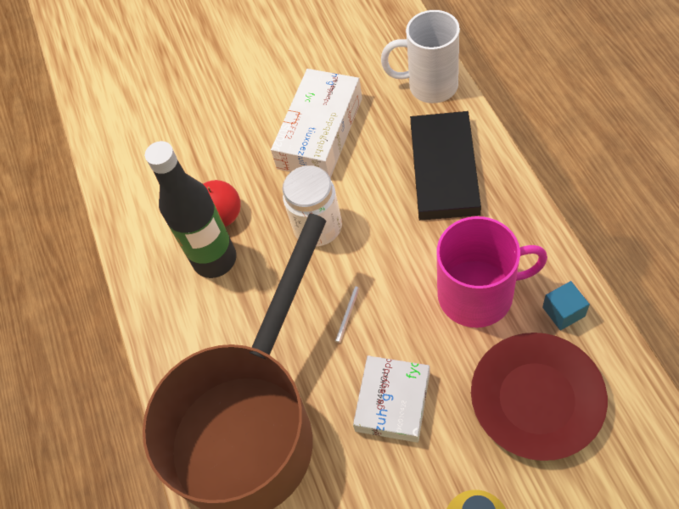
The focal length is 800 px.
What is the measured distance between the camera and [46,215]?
1941 millimetres

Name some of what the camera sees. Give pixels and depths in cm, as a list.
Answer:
- mug (480, 264): 98.7 cm
- jar (311, 198): 94.9 cm
- box (445, 166): 104.2 cm

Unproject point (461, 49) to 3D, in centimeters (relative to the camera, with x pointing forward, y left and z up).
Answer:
(204.4, -31.3, 52.6)

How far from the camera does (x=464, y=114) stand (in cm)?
108.0

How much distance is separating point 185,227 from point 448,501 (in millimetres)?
423

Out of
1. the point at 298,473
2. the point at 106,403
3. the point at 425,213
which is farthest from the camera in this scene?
the point at 106,403

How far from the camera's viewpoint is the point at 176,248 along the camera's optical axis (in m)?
1.055

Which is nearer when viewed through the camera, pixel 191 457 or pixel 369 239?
pixel 191 457

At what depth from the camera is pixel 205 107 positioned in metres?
1.168

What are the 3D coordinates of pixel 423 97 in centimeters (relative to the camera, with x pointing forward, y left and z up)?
(111.8, -11.7, 22.1)

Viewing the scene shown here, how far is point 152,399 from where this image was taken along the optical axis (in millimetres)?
852

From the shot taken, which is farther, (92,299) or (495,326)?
(92,299)

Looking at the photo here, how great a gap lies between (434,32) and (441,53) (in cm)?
7.1

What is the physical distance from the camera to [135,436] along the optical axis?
1.638 m

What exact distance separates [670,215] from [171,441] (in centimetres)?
127.3

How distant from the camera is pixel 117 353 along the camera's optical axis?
1736 mm

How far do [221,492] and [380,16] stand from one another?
73.6cm

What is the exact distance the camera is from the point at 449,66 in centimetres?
106.7
